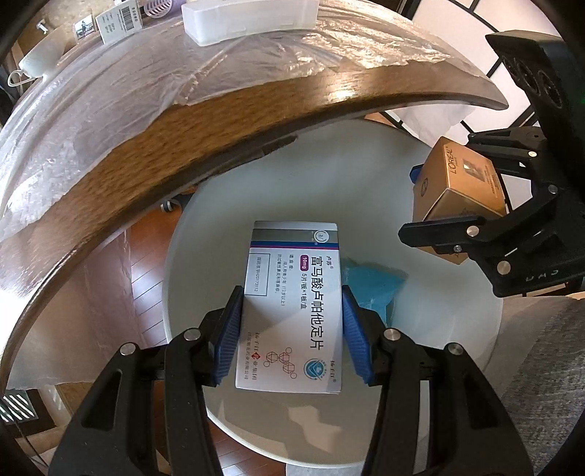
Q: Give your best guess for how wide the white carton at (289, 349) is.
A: 4.7 cm.
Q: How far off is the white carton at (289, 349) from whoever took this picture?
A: 9.4 cm.
